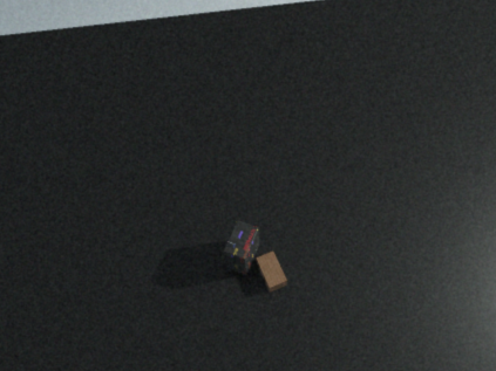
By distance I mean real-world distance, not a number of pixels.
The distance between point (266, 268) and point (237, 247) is 2.2 in.
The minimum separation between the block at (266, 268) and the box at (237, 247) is 0.2 in.
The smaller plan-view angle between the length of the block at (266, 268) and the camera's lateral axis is 67 degrees.
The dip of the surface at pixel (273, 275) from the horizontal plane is 1 degree.
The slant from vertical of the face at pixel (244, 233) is 90 degrees.
